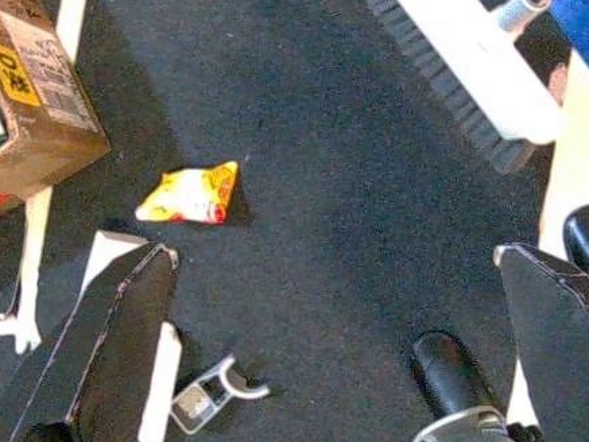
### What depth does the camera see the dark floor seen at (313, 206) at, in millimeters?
That's 670 mm.

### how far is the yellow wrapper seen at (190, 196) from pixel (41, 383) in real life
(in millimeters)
The distance is about 591 mm.

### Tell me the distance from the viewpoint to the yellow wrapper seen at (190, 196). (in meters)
0.652 m, roughly.

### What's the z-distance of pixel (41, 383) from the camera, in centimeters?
The camera is 7.1 cm from pixel (41, 383).

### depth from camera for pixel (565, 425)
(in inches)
The camera is 3.5 in from pixel (565, 425).

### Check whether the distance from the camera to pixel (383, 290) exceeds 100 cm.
No

